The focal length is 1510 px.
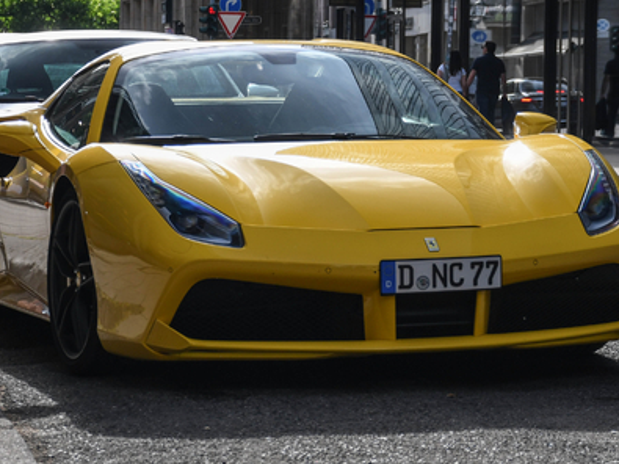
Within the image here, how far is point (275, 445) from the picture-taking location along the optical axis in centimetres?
423

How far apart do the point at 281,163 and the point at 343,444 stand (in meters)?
1.29

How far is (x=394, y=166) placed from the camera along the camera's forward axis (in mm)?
5264

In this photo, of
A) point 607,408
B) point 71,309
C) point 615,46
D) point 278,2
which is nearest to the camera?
point 607,408

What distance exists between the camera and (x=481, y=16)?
1309 inches

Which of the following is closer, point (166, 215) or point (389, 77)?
point (166, 215)

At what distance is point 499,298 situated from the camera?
195 inches

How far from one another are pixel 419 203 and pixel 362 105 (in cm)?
110

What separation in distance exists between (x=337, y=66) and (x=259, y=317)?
1682 millimetres

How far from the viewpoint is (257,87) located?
19.7 ft

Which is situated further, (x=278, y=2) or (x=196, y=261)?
(x=278, y=2)

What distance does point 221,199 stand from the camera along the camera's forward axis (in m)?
4.92

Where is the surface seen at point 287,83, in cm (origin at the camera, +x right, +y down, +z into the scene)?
(-9, -59, 602)

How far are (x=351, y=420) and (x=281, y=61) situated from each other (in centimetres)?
208

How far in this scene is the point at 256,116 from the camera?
585cm

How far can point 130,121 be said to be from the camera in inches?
227

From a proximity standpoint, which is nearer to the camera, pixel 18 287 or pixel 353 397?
pixel 353 397

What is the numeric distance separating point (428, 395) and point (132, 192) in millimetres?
1184

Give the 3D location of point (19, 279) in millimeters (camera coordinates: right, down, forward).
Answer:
(-1193, 197, 6214)

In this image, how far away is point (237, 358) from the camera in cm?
491

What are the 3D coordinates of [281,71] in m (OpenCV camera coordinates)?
(-0.11, -0.65, 6.10)

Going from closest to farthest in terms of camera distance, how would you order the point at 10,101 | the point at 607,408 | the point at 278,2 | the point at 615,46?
the point at 607,408 < the point at 10,101 < the point at 615,46 < the point at 278,2

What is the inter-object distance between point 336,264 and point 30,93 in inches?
231
